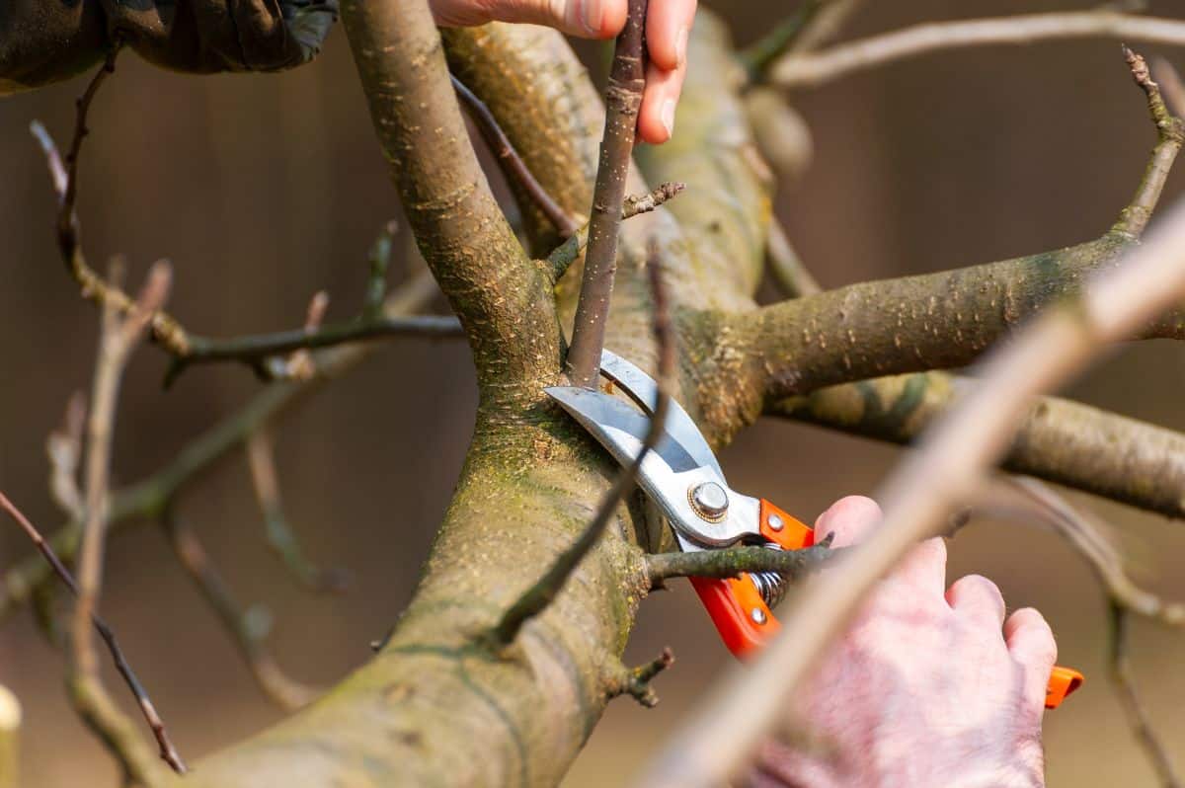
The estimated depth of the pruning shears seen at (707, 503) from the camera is 61.1 cm.
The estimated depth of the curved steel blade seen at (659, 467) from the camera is 61.2 cm.
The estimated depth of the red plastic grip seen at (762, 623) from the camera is 59.2 cm.
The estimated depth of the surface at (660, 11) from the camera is 58.0 cm.
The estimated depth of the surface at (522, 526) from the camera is 55.5 cm.
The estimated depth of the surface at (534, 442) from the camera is 59.4 cm.
